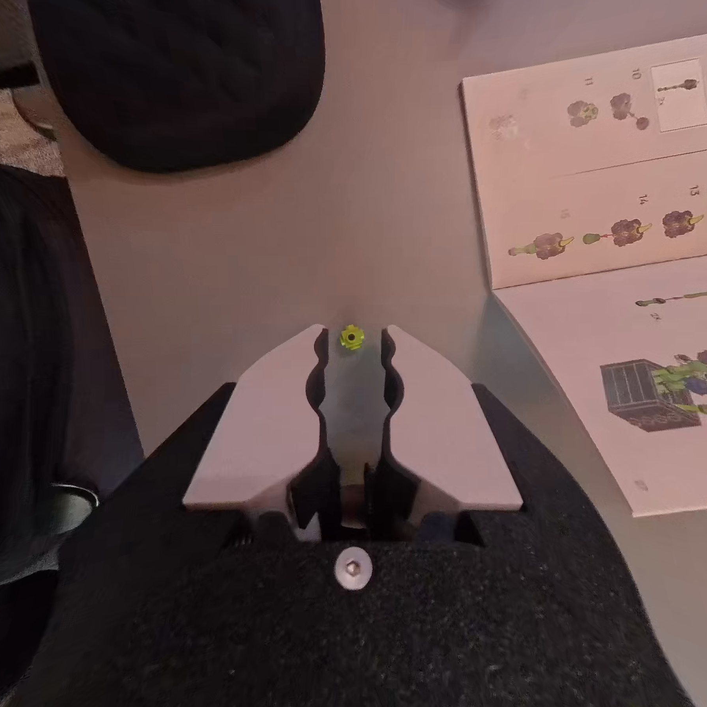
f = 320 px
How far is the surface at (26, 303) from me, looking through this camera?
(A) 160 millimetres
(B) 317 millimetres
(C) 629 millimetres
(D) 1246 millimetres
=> (A) 160 millimetres
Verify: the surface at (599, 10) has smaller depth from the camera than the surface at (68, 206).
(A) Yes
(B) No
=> (A) Yes
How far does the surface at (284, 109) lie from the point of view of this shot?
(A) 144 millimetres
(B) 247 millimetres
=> (A) 144 millimetres
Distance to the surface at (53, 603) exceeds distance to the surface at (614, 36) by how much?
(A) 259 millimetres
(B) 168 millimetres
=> (B) 168 millimetres
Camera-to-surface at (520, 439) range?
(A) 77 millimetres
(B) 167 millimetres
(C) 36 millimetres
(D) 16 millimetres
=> (A) 77 millimetres
